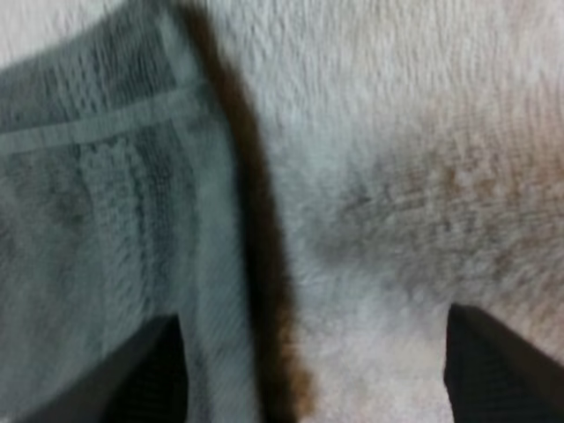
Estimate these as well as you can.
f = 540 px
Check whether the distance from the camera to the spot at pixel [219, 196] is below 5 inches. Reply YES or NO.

NO

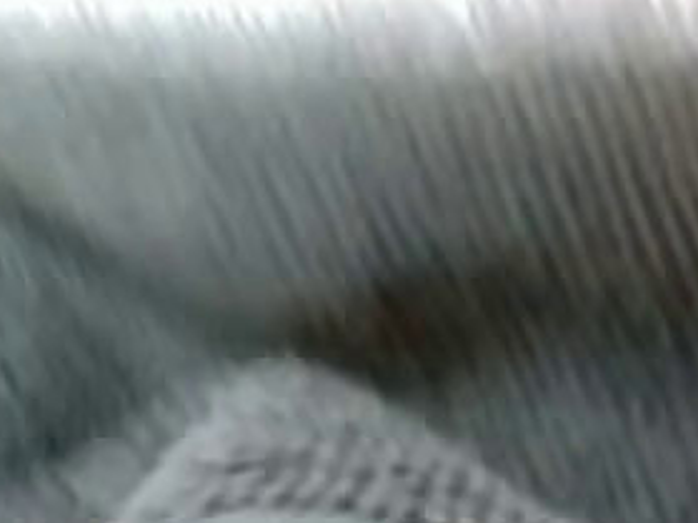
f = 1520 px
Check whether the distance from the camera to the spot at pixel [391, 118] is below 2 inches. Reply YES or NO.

NO

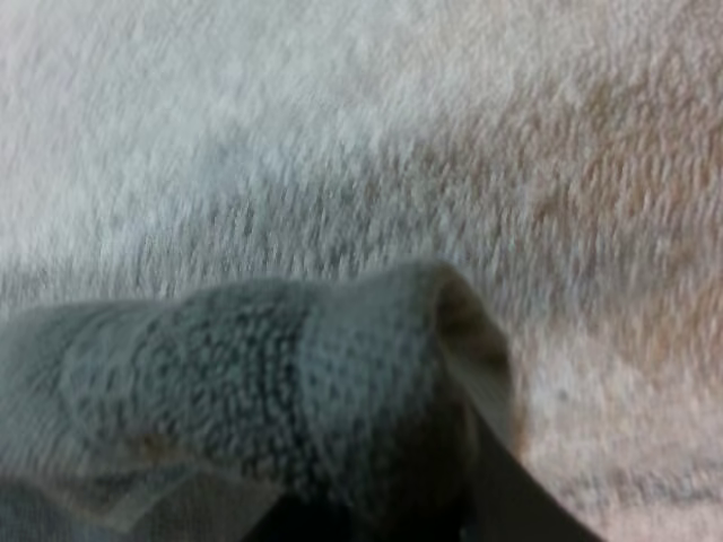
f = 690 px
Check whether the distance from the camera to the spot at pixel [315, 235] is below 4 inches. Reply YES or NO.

NO

